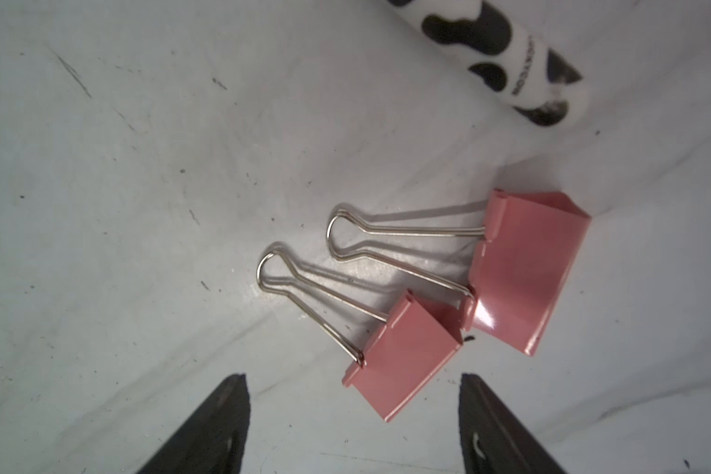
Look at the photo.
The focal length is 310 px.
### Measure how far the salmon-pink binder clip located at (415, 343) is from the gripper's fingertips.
31 mm

